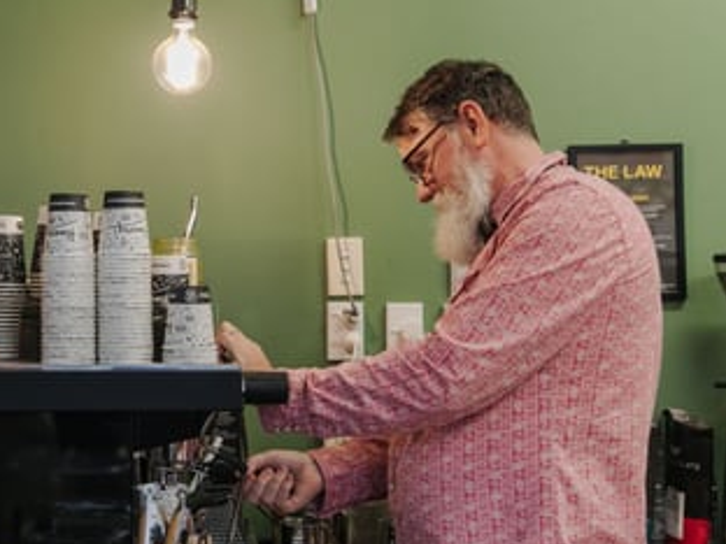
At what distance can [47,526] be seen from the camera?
1961mm

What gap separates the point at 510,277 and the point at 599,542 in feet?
1.49

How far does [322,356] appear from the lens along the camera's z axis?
2.87 metres

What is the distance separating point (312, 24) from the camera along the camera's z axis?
2.87 metres

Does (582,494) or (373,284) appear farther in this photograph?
(373,284)

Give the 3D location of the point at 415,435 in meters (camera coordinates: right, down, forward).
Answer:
(0.09, 0.28, 2.23)

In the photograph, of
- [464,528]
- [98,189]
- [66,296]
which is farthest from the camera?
[98,189]

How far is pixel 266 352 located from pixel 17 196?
65 cm

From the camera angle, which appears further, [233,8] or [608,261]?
[233,8]

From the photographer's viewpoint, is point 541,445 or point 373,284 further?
point 373,284

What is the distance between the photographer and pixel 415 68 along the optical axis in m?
2.91

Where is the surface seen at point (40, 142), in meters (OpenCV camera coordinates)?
(-0.71, -0.28, 2.77)

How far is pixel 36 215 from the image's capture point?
2.77 meters

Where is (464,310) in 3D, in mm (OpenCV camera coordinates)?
(165, 62, 2154)

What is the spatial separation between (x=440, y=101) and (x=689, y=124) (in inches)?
34.6

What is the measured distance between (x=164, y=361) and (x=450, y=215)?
765 mm

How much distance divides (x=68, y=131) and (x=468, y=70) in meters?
0.94

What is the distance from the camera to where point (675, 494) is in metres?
2.84

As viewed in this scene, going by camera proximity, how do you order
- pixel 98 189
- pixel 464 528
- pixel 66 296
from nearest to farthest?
pixel 66 296, pixel 464 528, pixel 98 189

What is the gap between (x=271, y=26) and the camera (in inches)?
112

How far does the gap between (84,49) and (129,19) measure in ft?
0.39

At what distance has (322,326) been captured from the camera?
2.87m

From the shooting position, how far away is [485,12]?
2.93 m
